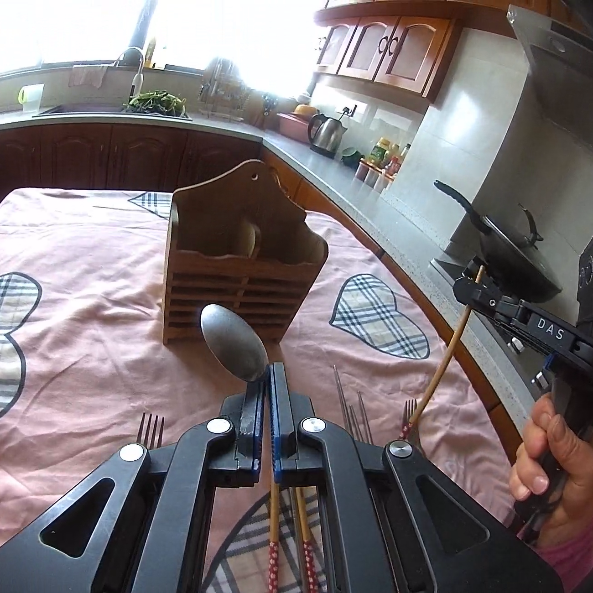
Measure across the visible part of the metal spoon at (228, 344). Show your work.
Physical size: about 1.8 cm
Edges: (214, 356), (251, 327)
Size in pixels = sqrt((251 - 214)^2 + (356 - 327)^2) = 47 px
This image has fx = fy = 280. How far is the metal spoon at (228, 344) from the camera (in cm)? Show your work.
Depth = focal length * physical size / size in pixels = 280 * 1.8 / 47 = 10.7 cm
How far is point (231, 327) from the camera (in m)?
0.107
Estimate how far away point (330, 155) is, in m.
1.362
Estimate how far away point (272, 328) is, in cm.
31.6
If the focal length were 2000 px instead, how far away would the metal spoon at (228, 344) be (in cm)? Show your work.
Depth = focal length * physical size / size in pixels = 2000 * 1.8 / 47 = 76.6 cm
